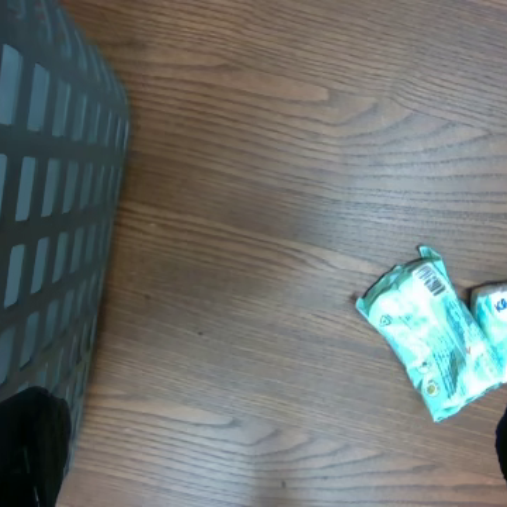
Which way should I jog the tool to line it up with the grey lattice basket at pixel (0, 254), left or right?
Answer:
left
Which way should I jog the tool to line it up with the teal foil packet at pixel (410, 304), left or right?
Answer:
right
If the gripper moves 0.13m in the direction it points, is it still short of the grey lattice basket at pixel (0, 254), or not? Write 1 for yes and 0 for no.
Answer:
0
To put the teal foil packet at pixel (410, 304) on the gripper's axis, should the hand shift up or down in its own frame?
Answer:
down
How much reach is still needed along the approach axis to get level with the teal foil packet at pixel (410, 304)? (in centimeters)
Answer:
23.3
